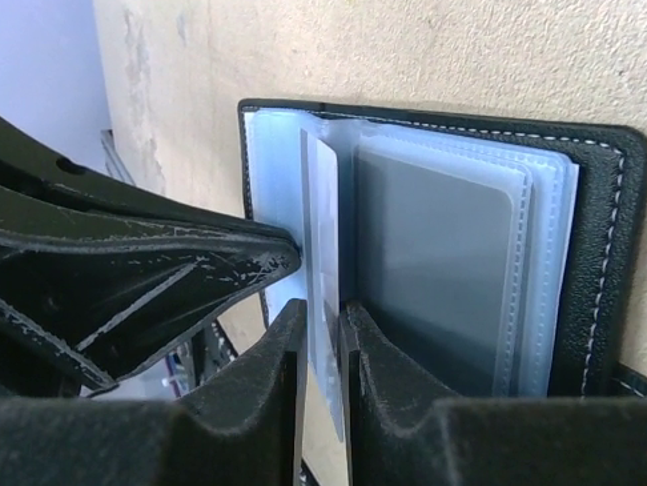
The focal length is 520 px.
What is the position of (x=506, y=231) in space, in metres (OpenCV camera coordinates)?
(0.039, -0.003, 0.112)

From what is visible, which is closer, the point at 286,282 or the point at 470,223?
the point at 470,223

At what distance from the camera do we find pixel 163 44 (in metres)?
0.33

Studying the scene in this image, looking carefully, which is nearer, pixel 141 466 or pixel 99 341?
pixel 141 466

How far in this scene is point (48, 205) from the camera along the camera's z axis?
5.97 inches

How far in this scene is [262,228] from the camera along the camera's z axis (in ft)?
0.60

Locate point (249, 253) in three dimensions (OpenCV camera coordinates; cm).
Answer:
(-2.5, 0.4, 17.5)

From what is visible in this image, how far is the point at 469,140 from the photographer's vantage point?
4.70 inches

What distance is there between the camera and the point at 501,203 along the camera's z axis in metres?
0.11

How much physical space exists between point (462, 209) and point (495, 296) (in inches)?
0.85

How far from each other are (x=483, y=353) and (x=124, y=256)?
0.11m

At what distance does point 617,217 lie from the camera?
85 millimetres

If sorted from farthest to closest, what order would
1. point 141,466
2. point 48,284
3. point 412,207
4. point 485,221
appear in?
point 48,284 > point 412,207 > point 485,221 > point 141,466

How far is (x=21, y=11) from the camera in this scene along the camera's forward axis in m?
0.55

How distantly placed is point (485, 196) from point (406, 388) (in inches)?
2.10

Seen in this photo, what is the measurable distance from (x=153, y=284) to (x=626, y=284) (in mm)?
139

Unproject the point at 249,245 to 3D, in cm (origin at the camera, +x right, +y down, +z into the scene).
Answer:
(-2.4, 0.1, 17.2)

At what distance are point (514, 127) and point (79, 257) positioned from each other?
0.426 feet

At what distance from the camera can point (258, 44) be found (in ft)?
0.66

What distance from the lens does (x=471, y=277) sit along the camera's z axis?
0.12 m

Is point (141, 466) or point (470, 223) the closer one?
point (141, 466)

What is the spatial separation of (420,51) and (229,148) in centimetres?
15.0

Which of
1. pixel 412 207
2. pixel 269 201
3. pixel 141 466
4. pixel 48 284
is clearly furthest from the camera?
pixel 269 201
